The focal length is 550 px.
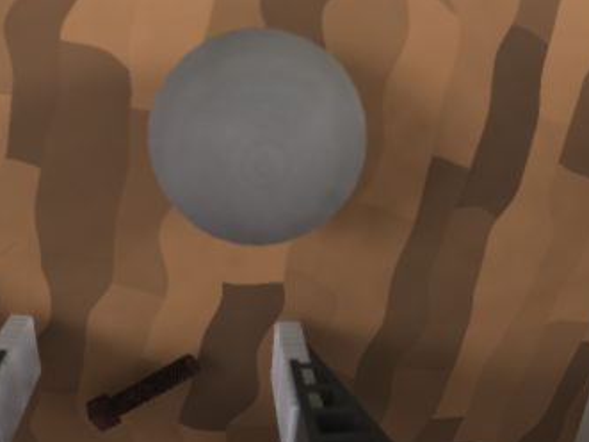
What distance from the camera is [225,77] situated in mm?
82

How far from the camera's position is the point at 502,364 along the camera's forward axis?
0.503 feet

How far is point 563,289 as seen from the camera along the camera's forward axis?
147 mm

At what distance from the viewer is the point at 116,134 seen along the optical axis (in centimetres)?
11.6

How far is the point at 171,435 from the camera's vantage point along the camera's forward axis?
149mm
